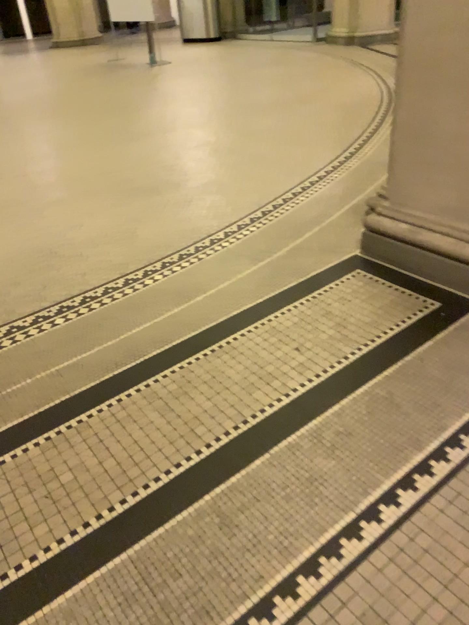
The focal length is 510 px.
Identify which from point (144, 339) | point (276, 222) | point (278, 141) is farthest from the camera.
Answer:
point (278, 141)

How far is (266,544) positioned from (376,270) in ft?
5.31

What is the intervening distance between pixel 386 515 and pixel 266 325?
3.36 feet

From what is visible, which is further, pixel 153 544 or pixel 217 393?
pixel 217 393

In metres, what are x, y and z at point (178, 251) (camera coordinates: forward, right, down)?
(2.99, -0.32, -0.32)

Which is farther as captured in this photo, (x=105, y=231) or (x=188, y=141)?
(x=188, y=141)

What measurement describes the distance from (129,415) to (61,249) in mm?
1639

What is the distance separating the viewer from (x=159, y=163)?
4.49m

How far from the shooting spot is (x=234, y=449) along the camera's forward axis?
1.70 meters

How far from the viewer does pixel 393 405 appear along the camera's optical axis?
5.91 ft

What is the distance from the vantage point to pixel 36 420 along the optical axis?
6.15 ft

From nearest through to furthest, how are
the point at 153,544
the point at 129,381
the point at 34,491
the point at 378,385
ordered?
1. the point at 153,544
2. the point at 34,491
3. the point at 378,385
4. the point at 129,381

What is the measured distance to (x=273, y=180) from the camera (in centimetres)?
389

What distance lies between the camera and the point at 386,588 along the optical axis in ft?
4.18

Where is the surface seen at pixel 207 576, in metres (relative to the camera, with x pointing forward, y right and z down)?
(1.34, -0.07, 0.70)

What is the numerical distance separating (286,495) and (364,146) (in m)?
3.65

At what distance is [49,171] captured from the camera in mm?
4555

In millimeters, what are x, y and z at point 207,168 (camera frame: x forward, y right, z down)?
(4273, -215, -1143)

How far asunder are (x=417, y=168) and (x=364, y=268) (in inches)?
21.7

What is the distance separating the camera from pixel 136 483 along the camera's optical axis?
1.61 meters

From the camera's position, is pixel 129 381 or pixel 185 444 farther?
pixel 129 381

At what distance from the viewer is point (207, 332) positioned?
7.45 ft

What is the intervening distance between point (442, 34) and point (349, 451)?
1.68 metres
